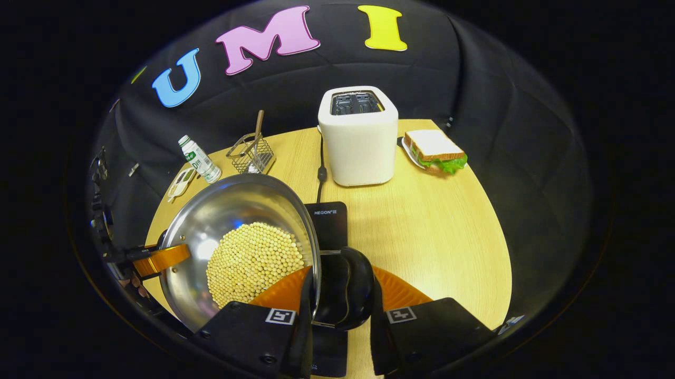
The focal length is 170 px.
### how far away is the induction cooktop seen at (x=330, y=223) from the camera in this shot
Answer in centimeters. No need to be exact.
It's 24 cm away.

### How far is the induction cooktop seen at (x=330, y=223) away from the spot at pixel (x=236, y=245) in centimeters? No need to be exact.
Roughly 14 cm in a straight line.

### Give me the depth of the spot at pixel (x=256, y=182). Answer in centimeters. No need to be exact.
The spot at pixel (x=256, y=182) sits about 19 cm away.

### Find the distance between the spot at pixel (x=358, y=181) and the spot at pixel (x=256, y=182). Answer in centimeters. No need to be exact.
~19 cm

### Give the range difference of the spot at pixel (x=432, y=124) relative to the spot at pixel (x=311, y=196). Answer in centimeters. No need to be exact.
It's 10 cm deeper.

